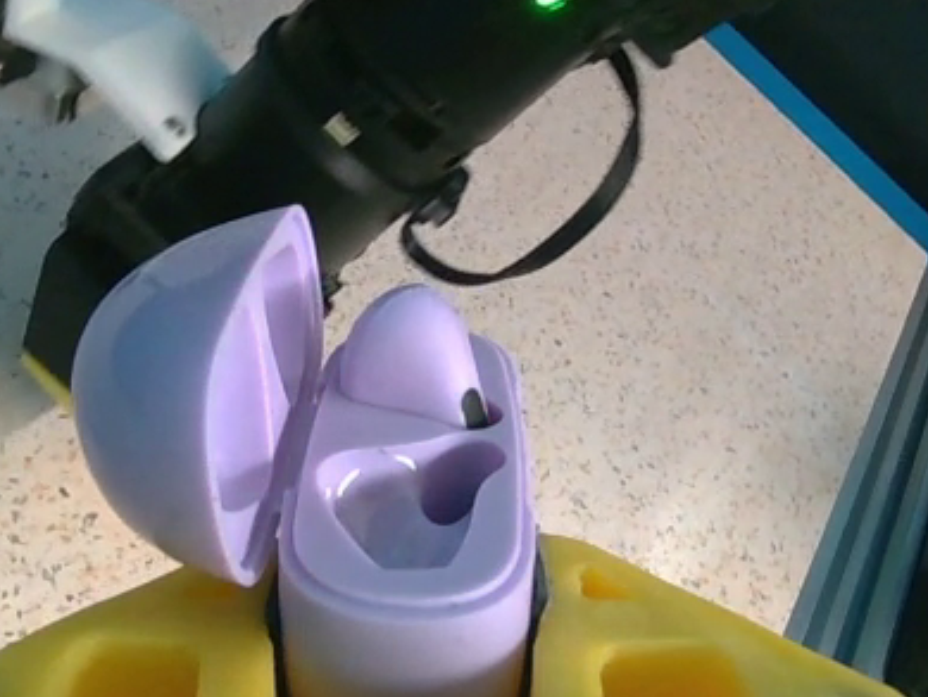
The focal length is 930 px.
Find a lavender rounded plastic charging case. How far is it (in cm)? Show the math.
Position in the image: (370, 472)
Edges: (166, 253), (518, 688)
Size in the image = √((518 − 166)² + (688 − 253)²) = 560 px
Real size ≈ 4.5 cm
Distance = focal length × real size ÷ size in the image = 930 × 4.5 ÷ 560 = 7.5 cm
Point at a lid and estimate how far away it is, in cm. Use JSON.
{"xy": [193, 384], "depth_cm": 6.6}
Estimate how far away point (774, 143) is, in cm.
62.9
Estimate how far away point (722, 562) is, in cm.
39.8
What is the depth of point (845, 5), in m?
0.669
